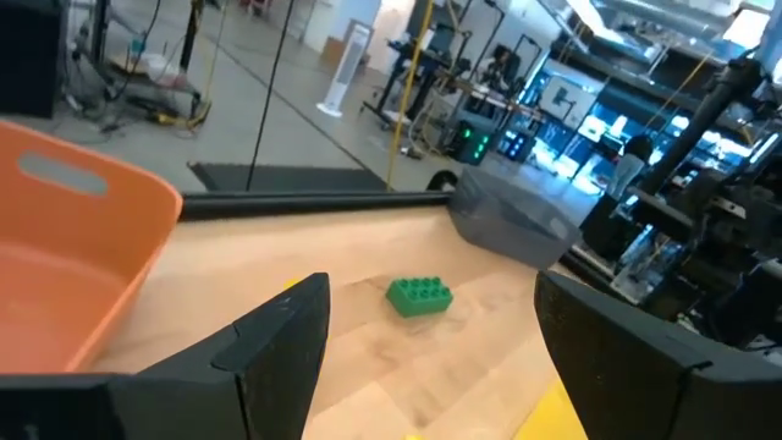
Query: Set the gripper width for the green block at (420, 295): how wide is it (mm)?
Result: 35
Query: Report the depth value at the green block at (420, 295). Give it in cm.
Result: 38.1
